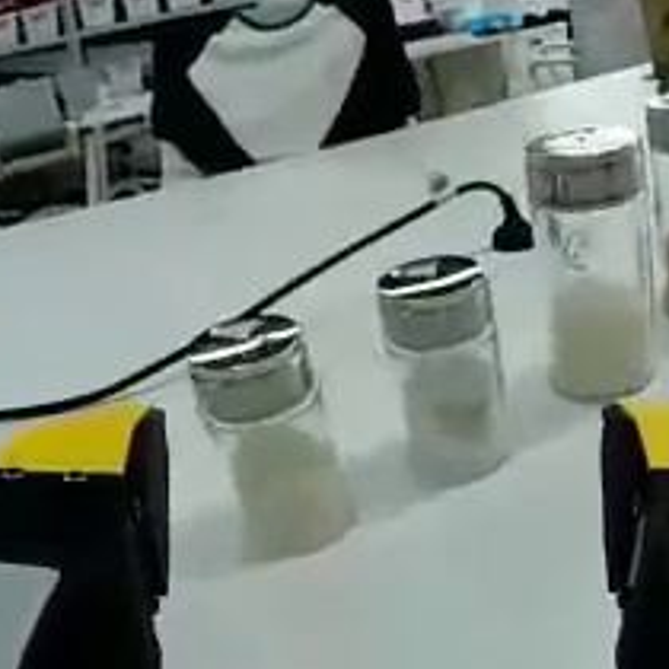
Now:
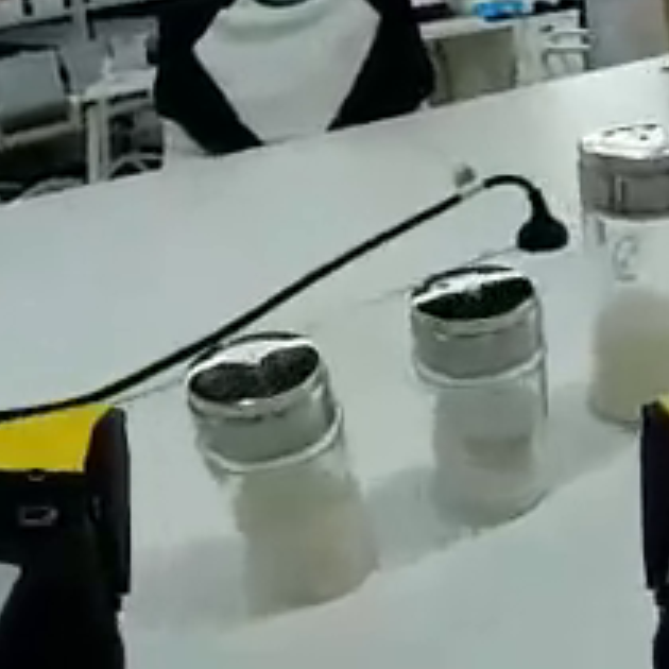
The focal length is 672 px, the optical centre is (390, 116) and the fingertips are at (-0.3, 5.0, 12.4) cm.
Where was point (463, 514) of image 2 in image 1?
[435, 479]
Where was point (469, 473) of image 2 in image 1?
[438, 441]
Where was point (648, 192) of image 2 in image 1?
[586, 186]
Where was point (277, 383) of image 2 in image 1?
[263, 352]
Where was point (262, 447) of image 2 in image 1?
[251, 408]
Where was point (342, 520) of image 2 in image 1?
[323, 481]
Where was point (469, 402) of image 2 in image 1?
[433, 374]
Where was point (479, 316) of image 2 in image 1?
[434, 294]
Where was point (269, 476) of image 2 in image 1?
[258, 435]
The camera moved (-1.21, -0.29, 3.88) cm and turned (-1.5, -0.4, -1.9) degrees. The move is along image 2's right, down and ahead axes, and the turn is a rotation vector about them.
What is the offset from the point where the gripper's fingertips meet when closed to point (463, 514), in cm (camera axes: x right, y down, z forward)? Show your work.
Match in image 1: (435, 479)
Lens distortion: too large to triangulate
Depth ≈ 21.7 cm
Right of the camera ≈ 2.7 cm
Down from the camera ≈ 14.8 cm
From the fingertips = (right, down, depth) - fingertips = (2.7, 14.8, 21.7) - (-0.3, 5.0, 12.4) = (3.0, 9.8, 9.3) cm
Is that point where the fingertips would close? no
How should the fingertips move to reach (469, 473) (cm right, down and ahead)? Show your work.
Match in image 1: (438, 441)
Lens distortion: too large to triangulate
Depth ≈ 21.1 cm
Right of the camera ≈ 2.8 cm
Down from the camera ≈ 12.5 cm
From the fingertips = (right, down, depth) - fingertips = (2.8, 12.5, 21.1) - (-0.3, 5.0, 12.4) = (3.1, 7.5, 8.7) cm
Is that point where the fingertips would close? no
